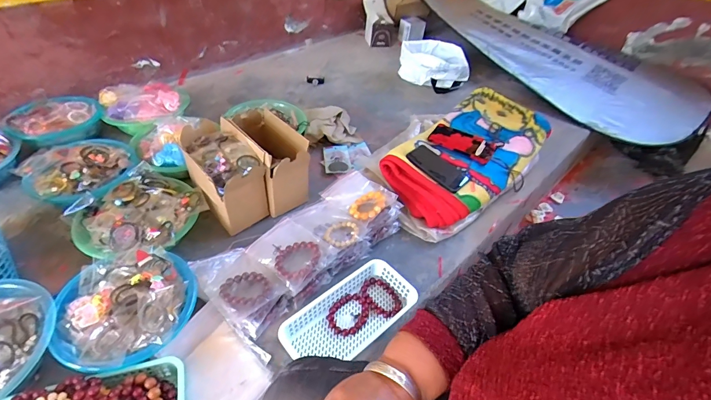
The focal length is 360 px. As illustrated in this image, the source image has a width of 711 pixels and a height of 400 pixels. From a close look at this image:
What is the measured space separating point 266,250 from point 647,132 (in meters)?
1.477

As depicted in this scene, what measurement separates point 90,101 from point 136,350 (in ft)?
2.758

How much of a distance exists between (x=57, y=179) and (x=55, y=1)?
58.7cm

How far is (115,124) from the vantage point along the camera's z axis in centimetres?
103.2

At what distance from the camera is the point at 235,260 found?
0.737 meters

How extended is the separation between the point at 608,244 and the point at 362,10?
1.975 meters

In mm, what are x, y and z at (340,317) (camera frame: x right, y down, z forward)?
(-31, 234, 723)

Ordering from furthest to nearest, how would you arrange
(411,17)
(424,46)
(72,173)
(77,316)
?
(411,17) → (424,46) → (72,173) → (77,316)

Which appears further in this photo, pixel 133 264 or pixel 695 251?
pixel 133 264

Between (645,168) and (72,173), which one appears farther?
(645,168)

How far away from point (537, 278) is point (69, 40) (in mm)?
1379

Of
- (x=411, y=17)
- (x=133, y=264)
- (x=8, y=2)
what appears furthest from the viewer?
(x=411, y=17)

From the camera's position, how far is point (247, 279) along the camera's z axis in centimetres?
69.7

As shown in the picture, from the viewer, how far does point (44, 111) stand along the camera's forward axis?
102.8 cm

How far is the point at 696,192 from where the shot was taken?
206 millimetres

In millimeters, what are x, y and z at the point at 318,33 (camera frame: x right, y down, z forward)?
(-177, -802, 1752)

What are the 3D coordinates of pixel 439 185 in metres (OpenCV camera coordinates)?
(0.213, -0.037, 0.921)

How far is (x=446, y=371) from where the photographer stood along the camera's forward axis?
1.167 feet

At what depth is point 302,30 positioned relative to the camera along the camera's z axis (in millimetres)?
1694

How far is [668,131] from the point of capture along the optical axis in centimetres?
136.9

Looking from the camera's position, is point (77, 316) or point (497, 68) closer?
point (77, 316)

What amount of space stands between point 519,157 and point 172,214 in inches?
35.84

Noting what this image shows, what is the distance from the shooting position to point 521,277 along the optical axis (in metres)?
0.365
